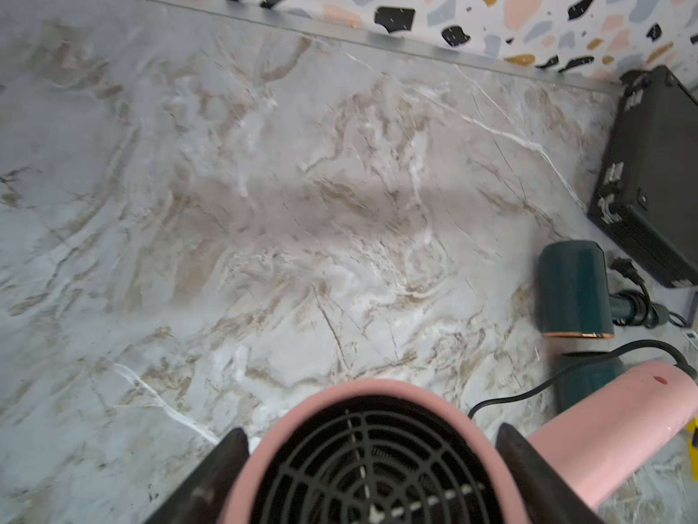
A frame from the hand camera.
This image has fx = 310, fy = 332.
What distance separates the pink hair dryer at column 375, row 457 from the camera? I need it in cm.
7.5 centimeters.
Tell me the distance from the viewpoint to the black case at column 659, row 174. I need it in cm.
43.2 centimeters.
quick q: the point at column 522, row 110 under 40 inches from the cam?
Yes.
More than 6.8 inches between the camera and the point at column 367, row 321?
Yes.
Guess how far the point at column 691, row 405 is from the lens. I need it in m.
0.170 meters.
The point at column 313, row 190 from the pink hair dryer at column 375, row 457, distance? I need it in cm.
30.1 centimeters.
